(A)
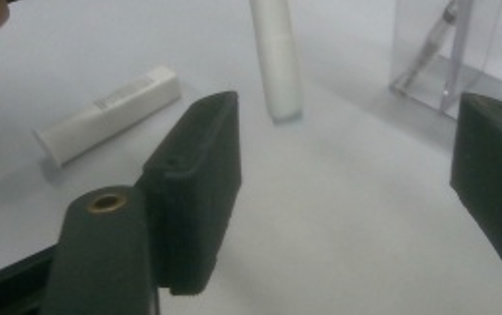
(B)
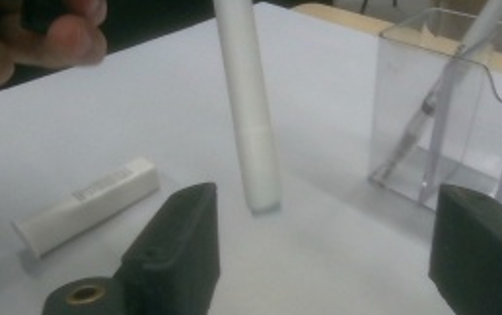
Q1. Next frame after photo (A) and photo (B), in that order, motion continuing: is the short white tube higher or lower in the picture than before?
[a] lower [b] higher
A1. a

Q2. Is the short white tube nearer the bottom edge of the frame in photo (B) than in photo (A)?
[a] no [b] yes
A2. b

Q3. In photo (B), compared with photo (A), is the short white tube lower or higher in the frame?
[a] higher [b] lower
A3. b

